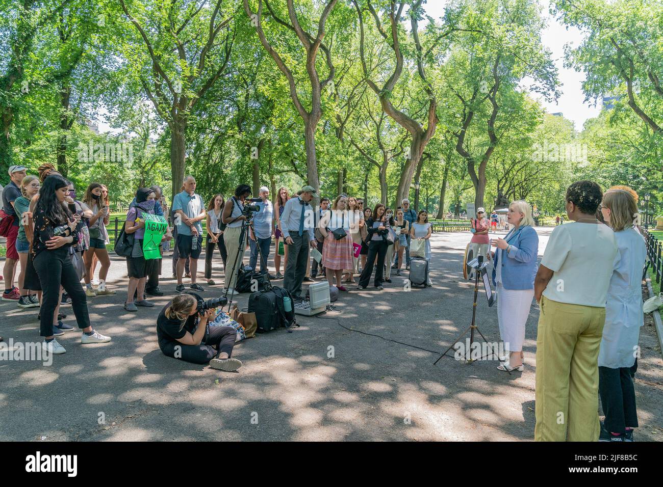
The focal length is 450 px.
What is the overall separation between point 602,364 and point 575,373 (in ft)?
1.95

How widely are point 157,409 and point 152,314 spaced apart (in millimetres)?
3523

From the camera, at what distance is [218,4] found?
17.9 m

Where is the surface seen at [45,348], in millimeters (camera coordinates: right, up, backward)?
(-3354, -1236, -5336)

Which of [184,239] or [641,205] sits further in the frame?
[641,205]

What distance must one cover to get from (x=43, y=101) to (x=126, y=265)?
17.5m

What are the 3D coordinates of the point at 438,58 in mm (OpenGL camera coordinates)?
(4477, 7710, -18969)

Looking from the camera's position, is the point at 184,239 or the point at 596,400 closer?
the point at 596,400

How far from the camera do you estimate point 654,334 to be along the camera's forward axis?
728cm

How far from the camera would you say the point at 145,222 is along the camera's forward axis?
722 cm

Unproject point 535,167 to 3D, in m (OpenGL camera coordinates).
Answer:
(26.32, 9.78, -58.75)

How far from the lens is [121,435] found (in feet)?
11.7

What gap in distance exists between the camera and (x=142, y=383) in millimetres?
4605

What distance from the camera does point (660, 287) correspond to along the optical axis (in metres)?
10.6

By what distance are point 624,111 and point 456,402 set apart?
26.2 m

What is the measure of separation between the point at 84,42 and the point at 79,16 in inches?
89.0

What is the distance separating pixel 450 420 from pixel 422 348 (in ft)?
6.72

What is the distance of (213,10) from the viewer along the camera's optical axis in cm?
2191

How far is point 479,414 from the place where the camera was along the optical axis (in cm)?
418

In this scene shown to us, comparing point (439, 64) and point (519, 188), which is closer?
point (439, 64)

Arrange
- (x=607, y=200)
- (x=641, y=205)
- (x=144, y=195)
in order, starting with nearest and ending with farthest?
(x=607, y=200), (x=144, y=195), (x=641, y=205)

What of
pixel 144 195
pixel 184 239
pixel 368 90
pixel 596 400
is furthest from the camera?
pixel 368 90

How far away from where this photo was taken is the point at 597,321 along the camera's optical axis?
3234 millimetres
